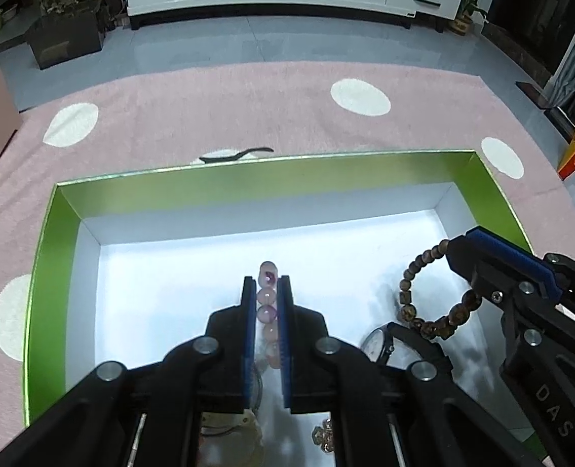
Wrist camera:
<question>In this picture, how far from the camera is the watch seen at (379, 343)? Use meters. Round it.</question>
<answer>0.16 m</answer>
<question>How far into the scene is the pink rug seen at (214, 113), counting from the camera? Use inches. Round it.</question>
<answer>11 in</answer>
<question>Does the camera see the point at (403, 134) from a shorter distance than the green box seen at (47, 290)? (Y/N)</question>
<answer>N</answer>
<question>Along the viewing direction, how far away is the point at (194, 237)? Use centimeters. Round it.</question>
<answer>21 cm</answer>
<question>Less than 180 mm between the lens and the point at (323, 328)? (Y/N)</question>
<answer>Y</answer>
